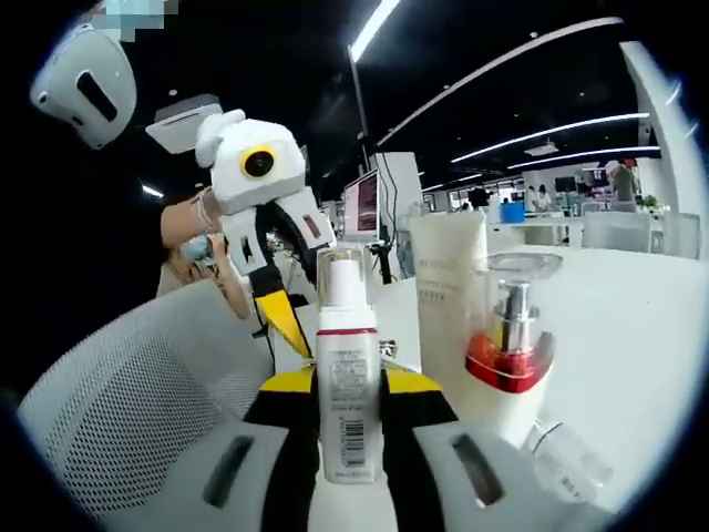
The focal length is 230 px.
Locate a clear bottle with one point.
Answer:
[567,457]

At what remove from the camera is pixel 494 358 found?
3.00 inches

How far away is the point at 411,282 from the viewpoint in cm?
70.1

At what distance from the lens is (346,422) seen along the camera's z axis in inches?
3.45

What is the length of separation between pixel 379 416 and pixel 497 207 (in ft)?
10.233

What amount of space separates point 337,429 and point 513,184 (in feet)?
21.347

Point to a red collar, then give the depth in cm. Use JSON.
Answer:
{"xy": [512, 371], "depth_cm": 6.7}

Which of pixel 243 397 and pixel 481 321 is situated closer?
pixel 481 321

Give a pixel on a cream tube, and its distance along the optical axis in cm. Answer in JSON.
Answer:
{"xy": [449, 294], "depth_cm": 11.4}

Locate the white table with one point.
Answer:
[643, 333]

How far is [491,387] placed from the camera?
0.073 meters

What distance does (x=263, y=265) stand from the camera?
158 mm

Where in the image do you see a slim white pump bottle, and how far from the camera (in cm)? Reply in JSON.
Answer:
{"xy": [347, 388], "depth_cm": 9.3}

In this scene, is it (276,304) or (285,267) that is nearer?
(276,304)

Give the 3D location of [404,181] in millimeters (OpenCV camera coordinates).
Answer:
(1051, -1704, 4442)

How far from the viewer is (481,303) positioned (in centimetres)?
9.5

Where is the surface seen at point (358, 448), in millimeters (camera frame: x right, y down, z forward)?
(2, 85, 84)

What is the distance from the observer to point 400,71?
6.873 feet

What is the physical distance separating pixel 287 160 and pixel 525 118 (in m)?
4.679

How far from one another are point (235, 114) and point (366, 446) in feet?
0.818

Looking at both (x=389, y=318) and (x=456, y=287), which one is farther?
(x=389, y=318)

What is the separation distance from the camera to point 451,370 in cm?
11.4
